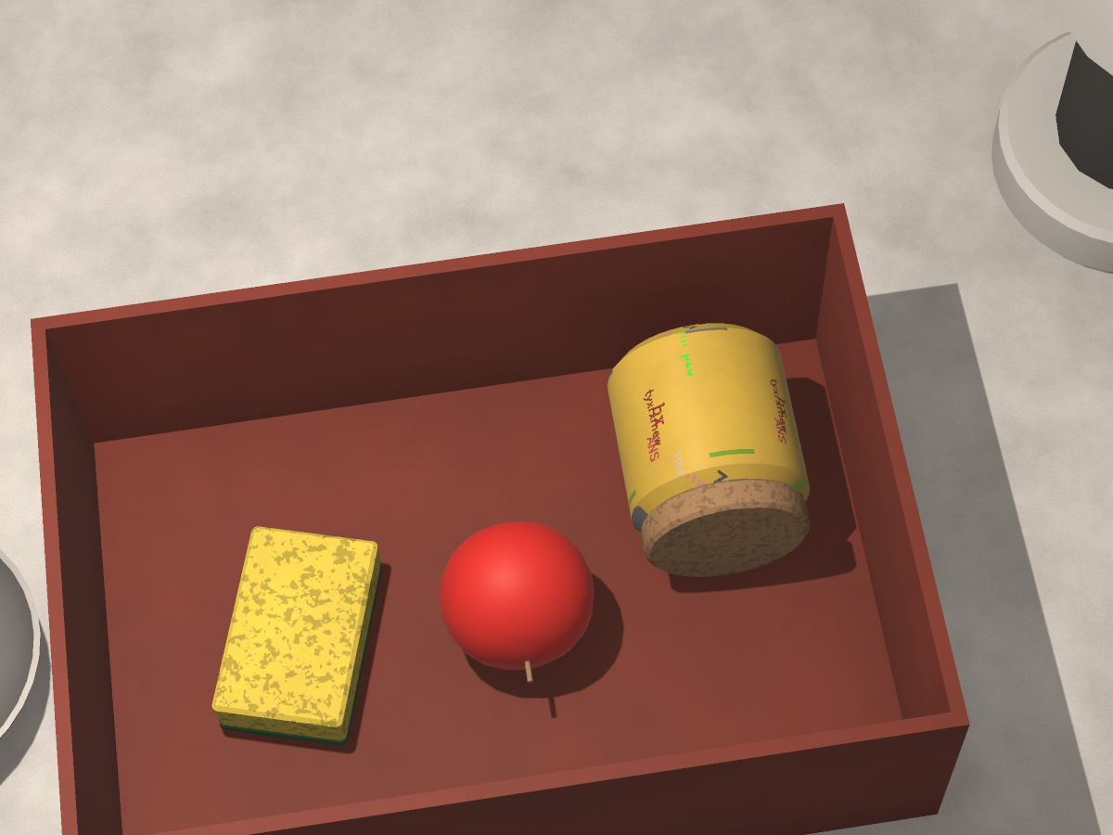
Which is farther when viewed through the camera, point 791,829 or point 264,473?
point 264,473

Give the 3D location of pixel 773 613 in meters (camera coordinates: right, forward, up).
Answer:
(0.104, 1.186, -0.094)

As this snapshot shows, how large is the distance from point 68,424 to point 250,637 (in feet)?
0.432

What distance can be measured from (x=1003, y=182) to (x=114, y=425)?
470 millimetres

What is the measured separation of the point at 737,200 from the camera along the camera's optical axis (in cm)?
129.5

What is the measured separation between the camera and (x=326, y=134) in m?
1.321

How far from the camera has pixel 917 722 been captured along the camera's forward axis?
1036 mm

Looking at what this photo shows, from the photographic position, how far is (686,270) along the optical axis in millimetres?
1173

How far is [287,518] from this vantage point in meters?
1.215

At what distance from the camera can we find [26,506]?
1225 millimetres

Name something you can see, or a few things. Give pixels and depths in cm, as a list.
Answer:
- jar [710, 450]: 113.1 cm

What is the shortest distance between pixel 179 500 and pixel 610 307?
234mm

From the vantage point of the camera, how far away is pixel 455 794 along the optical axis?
102.6 cm

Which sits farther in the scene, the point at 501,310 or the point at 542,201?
the point at 542,201

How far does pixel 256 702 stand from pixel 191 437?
0.527 feet

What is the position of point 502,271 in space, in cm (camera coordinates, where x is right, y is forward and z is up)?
(-2.5, 114.8, 6.8)

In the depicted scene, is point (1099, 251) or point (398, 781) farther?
point (1099, 251)

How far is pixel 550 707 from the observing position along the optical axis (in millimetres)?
1167
